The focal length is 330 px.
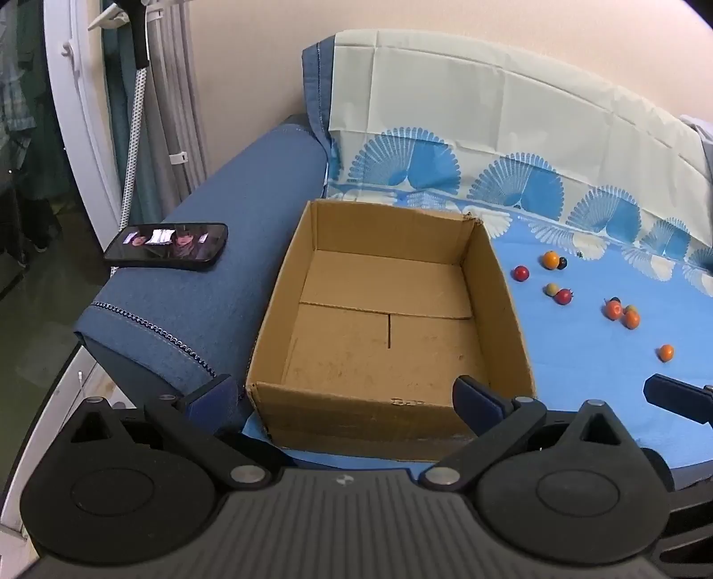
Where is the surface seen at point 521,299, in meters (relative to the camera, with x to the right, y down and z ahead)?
(0.327, 0.002, 0.562)

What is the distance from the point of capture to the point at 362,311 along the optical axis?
0.49m

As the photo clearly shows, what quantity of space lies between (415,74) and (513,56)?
0.25 m

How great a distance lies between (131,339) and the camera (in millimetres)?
272

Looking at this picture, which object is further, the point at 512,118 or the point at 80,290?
the point at 80,290

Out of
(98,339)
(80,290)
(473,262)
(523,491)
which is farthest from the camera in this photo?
(80,290)

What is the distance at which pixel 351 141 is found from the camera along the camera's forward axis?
0.72m

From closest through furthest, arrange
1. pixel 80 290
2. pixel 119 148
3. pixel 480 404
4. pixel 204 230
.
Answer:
pixel 480 404 < pixel 204 230 < pixel 119 148 < pixel 80 290

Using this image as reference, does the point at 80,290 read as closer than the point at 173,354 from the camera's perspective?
No

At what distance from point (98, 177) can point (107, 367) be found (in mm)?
870

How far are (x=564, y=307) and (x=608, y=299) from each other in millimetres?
153

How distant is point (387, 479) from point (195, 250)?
0.36 meters

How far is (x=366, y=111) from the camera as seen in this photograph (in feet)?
2.25

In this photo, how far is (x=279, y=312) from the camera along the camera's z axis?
39.0cm

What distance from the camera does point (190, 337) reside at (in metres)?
0.30

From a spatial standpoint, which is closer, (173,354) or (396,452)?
(173,354)

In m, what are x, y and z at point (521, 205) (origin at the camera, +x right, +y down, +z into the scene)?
(0.446, -0.239, 0.744)

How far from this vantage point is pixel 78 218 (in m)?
0.83

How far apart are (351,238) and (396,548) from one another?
0.54 meters

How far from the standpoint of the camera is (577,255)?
656 millimetres

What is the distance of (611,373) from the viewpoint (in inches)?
17.02

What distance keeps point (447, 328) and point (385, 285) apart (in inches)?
4.87

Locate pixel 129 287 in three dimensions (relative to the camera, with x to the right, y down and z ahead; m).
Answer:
(-0.242, -0.012, 0.312)
